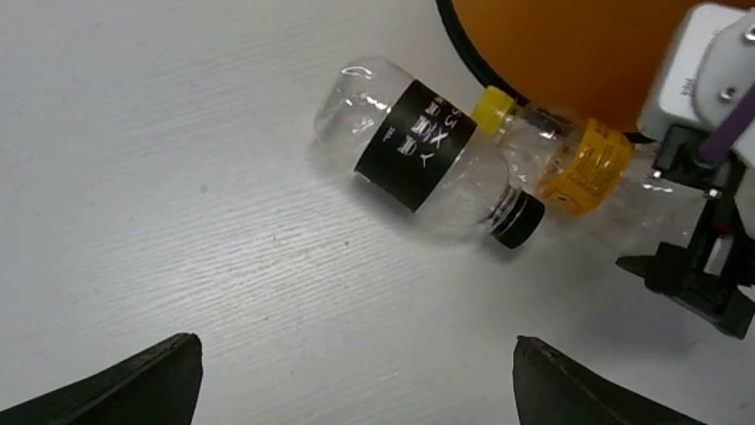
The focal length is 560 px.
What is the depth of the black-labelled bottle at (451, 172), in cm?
31.3
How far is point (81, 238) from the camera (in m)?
0.314
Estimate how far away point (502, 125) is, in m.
0.330
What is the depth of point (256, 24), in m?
0.347
